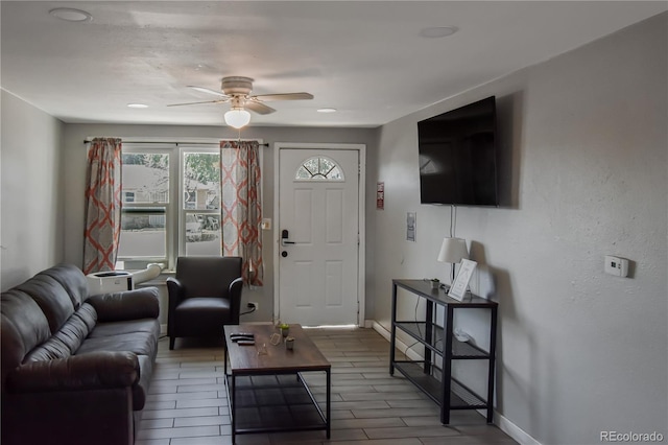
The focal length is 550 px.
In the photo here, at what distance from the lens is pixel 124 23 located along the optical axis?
8.46ft

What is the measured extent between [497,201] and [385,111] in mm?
1935

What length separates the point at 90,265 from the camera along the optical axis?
5926mm

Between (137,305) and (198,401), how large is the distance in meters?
1.32

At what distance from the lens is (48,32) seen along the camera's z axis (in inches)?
107

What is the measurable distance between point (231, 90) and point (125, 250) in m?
3.13

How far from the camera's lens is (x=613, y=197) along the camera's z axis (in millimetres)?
2691

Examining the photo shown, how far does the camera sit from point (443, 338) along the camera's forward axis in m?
4.29

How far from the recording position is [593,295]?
9.25 feet

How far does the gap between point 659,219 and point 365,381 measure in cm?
286

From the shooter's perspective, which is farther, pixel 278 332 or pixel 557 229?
pixel 278 332

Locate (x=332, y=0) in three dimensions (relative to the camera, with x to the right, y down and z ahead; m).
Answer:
(-0.01, -0.91, 2.24)

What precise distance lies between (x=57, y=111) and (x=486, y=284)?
4.22 meters

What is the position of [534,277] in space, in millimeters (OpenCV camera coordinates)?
(1227, 335, 3346)

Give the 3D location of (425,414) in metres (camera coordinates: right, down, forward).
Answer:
(0.66, 1.38, 3.95)

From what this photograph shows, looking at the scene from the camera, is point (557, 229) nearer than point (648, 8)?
No

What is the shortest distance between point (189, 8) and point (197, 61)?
0.94m

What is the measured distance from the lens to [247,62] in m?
3.29

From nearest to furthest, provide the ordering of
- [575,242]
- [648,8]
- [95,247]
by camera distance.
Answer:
1. [648,8]
2. [575,242]
3. [95,247]

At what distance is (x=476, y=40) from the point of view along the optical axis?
9.25 ft

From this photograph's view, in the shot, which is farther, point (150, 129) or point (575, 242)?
point (150, 129)

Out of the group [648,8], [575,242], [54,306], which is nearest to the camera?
[648,8]

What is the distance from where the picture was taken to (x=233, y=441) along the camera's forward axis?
3.42m
